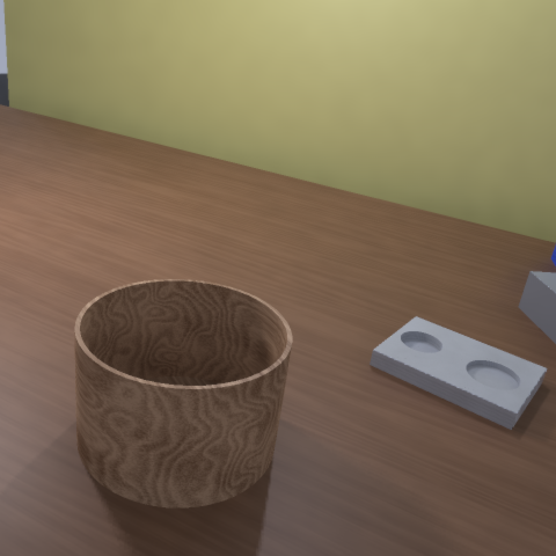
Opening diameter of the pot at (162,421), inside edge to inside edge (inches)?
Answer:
4.9
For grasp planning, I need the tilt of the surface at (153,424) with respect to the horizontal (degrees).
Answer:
90
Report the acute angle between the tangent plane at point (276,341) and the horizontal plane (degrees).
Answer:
90
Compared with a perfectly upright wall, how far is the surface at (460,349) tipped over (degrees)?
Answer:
90
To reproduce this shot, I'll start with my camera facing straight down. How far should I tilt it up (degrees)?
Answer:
65
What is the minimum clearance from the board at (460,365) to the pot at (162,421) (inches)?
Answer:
4.6
